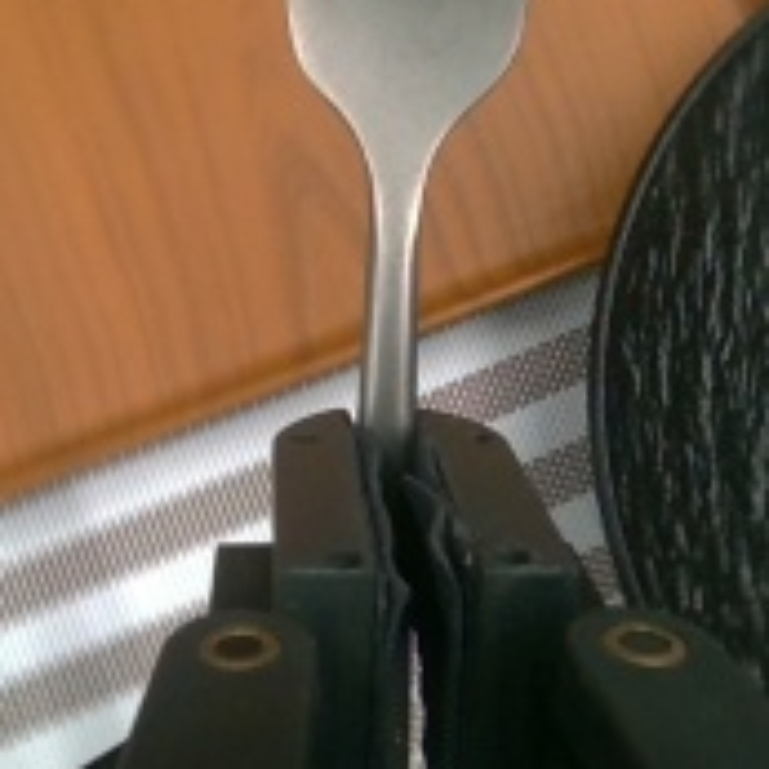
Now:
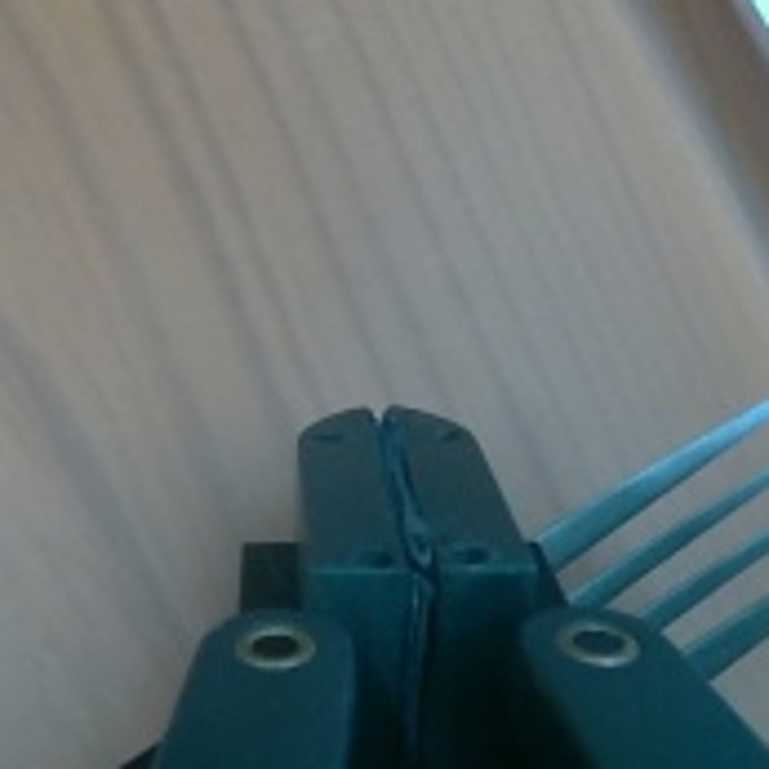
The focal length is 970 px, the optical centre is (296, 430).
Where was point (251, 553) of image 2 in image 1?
on the gripper
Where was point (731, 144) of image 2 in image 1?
out of view
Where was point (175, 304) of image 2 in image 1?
out of view
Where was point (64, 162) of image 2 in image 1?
out of view
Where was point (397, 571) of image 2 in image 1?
on the gripper
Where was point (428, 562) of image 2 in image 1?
on the gripper
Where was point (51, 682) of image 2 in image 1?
out of view
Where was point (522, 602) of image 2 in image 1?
on the gripper
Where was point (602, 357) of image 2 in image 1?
out of view
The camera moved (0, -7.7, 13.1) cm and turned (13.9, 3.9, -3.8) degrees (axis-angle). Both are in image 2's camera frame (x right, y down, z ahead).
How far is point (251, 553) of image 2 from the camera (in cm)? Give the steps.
Match in image 1: it moves with the camera, so can't triangulate
Estimated depth ≈ 8.8 cm
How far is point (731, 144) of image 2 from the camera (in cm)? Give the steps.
Match in image 1: out of view, so can't triangulate
Estimated depth ≈ 13.6 cm
